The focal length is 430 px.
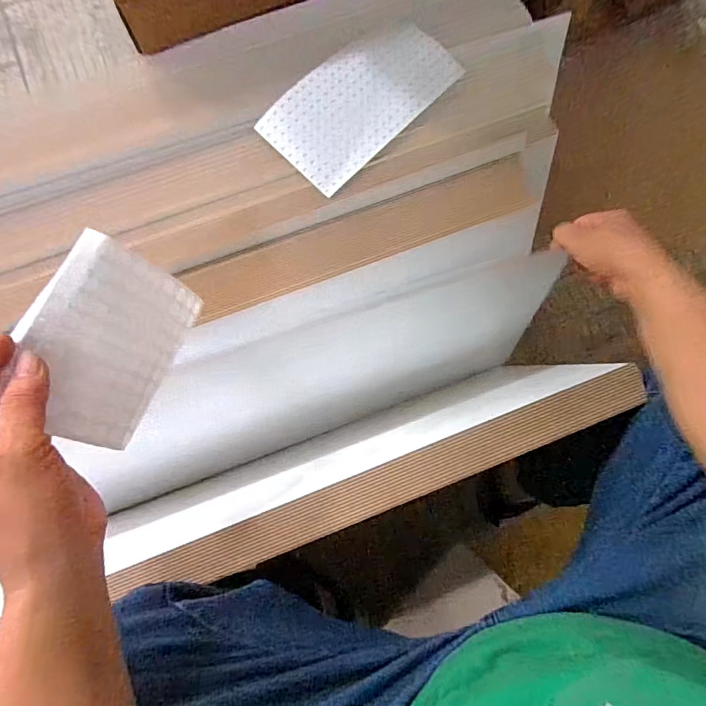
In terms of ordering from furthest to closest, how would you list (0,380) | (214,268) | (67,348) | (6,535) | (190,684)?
1. (214,268)
2. (190,684)
3. (67,348)
4. (0,380)
5. (6,535)

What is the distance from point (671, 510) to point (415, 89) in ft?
1.654

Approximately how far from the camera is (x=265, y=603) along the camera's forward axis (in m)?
0.363

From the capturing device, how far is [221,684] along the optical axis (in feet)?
0.973

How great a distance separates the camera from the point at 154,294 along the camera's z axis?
11.81 inches

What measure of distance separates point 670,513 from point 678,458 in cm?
4.7

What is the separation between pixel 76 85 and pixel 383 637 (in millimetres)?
1174

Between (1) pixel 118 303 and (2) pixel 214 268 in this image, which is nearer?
(1) pixel 118 303

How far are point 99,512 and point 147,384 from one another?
8.9 centimetres

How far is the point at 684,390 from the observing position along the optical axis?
327mm

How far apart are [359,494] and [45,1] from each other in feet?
4.143

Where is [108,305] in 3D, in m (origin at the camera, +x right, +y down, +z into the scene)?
(-0.156, -0.030, 0.276)

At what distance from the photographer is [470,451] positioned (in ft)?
1.378

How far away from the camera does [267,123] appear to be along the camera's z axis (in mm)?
499

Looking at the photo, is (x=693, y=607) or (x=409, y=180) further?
(x=409, y=180)

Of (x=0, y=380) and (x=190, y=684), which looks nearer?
(x=0, y=380)

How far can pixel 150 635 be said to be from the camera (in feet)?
0.961

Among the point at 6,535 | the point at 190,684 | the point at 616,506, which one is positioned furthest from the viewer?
the point at 616,506

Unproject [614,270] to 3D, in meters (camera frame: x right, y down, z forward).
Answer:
(0.231, -0.073, 0.381)

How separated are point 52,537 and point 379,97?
0.521 m

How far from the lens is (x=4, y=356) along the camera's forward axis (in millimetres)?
241

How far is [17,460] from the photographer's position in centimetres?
20.8

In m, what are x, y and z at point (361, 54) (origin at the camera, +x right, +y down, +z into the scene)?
(0.010, -0.353, 0.511)
